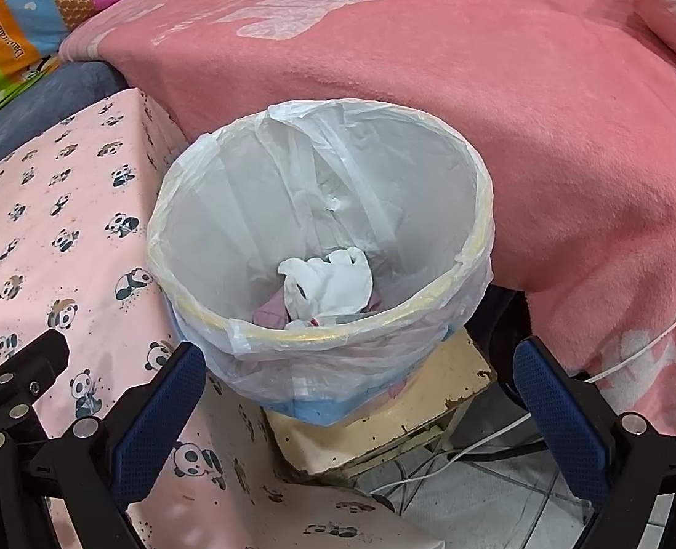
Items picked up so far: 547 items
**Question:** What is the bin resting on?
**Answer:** The bin is on a small, worn, cream-colored stand.

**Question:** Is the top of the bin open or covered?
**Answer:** The top of the bin is open.

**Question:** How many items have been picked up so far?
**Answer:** 547 items

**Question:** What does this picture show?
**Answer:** A gripper with blue pads reaches toward a lined bin on a small worn stand, between a panda-print cloth and a bed or seat covered in a pink blanket.

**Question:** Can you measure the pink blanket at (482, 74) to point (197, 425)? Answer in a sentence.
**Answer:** A straight line from the pink blanket at (482, 74) to point (197, 425) would be 13.5 inches long.

